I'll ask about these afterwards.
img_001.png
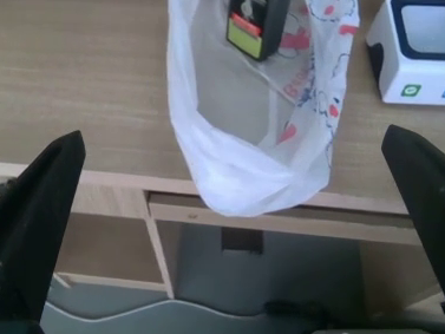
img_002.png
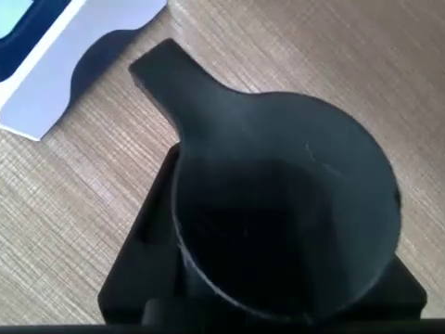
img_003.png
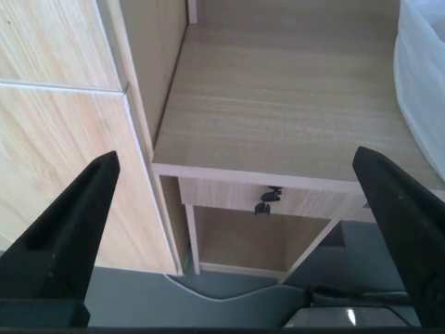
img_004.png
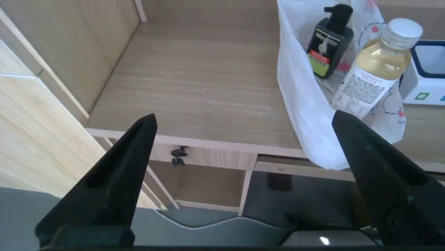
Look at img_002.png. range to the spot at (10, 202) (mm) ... 161
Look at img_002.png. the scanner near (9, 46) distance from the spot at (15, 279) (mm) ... 124
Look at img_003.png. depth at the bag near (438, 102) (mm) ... 389
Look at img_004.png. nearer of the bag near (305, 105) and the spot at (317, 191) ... bag near (305, 105)
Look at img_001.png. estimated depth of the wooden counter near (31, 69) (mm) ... 448
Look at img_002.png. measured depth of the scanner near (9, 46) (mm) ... 106
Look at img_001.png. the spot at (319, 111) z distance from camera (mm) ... 352
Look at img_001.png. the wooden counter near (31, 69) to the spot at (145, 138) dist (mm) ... 176
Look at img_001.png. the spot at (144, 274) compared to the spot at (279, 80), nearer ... spot at (279, 80)
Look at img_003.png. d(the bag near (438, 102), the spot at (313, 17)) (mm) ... 328
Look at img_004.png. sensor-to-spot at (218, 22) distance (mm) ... 583
